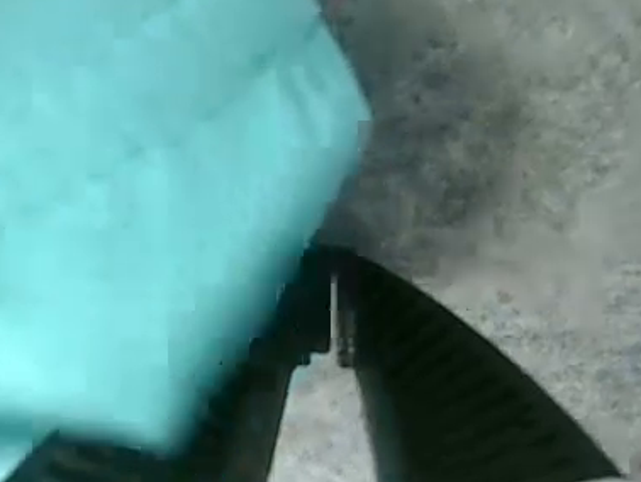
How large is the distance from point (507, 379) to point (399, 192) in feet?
0.097

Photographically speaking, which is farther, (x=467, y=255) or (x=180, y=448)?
(x=467, y=255)

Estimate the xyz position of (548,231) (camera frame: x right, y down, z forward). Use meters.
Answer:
(0.034, -0.001, 0.112)

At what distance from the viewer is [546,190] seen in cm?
10.8

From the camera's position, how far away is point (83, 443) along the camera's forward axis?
9.0cm

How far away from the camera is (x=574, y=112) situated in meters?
0.100

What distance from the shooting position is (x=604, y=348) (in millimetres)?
126

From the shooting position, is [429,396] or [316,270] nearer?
[429,396]

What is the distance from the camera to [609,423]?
0.450 ft

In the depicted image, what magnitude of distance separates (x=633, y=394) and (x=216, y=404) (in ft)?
0.245

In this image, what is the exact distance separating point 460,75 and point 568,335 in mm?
51

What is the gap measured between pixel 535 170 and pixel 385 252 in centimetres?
2.6

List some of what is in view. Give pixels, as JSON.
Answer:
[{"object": "teal shirt", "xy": [61, 124]}]

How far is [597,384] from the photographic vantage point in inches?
5.16

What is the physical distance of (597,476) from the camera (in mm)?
85

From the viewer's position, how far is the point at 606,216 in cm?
10.9

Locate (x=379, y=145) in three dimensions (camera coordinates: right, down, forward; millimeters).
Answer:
(8, -13, 105)
